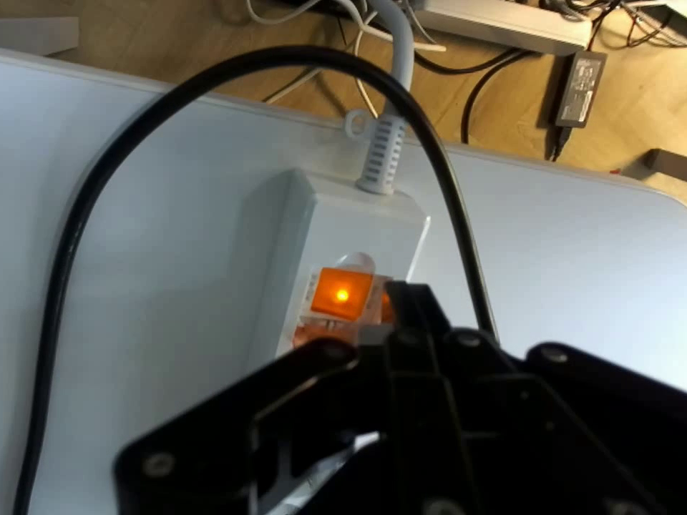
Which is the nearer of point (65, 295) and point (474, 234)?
point (65, 295)

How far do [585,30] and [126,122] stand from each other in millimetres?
947

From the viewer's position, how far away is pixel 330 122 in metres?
0.215

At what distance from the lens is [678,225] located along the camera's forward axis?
277 mm

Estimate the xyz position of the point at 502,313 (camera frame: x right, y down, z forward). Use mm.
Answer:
(82, 29, 276)

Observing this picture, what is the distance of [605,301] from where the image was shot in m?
0.287

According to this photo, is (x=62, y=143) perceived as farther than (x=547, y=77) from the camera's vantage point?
No

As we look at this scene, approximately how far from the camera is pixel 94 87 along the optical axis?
0.626 ft

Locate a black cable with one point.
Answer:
[69, 236]

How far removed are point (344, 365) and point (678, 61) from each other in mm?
1227

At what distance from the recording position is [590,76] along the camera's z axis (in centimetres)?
100.7

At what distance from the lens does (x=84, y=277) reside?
0.220 m

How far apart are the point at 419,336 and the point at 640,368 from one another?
242 millimetres

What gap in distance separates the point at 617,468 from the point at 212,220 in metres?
0.178

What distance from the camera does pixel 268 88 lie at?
3.005 ft

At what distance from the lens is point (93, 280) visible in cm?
22.1

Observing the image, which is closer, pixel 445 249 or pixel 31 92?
pixel 31 92

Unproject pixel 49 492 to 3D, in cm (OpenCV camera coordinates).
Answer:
(-15.0, 12.0, 25.9)

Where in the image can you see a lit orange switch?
(342, 294)
